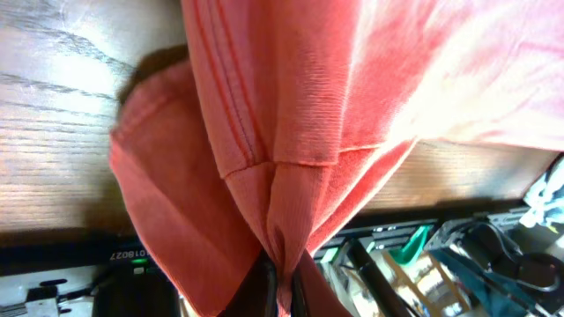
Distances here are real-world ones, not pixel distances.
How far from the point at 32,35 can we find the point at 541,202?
0.786 m

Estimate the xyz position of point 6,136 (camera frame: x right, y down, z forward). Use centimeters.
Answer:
(-16.2, -1.4, 16.5)

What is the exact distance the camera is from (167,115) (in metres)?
0.186

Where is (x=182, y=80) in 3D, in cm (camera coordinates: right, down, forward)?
(-6.5, -5.0, 18.2)

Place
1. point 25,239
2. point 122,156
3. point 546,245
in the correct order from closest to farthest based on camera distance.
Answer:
point 122,156, point 25,239, point 546,245

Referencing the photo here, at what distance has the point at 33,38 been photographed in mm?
144

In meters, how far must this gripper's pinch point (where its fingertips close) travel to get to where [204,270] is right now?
0.090

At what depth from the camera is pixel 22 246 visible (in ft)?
0.691

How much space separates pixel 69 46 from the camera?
0.152m

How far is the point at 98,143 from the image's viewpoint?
188mm

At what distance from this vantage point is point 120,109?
0.595ft

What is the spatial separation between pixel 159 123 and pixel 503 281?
0.501m

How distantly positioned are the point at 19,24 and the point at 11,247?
164mm

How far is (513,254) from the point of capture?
16.14 inches

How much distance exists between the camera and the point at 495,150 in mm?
410

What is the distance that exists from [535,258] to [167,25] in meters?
0.517

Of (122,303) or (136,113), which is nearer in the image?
(136,113)

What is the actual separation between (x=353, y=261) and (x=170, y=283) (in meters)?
0.213

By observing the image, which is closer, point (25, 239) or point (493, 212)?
point (25, 239)

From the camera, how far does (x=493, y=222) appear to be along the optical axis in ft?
1.618

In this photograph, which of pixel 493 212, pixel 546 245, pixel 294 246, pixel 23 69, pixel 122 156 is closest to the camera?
pixel 294 246

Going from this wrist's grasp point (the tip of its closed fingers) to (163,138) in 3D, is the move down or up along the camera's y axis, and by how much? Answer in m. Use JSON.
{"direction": "up", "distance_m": 0.047}

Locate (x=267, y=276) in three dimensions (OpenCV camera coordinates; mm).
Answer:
(-4, 29, 70)

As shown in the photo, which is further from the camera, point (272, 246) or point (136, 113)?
point (136, 113)

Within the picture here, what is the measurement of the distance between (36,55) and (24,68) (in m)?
0.010

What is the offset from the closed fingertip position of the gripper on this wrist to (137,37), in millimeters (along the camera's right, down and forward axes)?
(-83, -103, 66)

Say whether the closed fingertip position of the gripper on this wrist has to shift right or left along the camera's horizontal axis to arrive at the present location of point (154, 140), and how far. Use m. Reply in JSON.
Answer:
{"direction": "left", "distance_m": 0.083}
